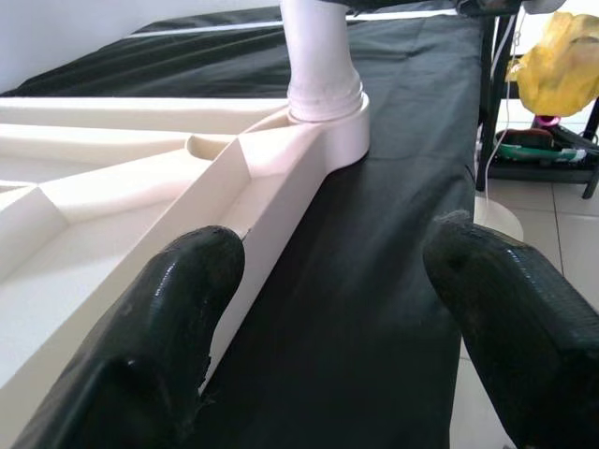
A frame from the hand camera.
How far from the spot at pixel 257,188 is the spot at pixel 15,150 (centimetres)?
24.0 cm
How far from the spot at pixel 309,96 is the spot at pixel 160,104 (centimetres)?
14.0 cm
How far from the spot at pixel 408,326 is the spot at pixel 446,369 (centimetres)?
2.3 cm
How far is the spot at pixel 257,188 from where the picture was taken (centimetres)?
24.6 cm
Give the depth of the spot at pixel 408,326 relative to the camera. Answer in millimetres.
167 mm
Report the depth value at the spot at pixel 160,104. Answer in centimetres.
30.9 cm
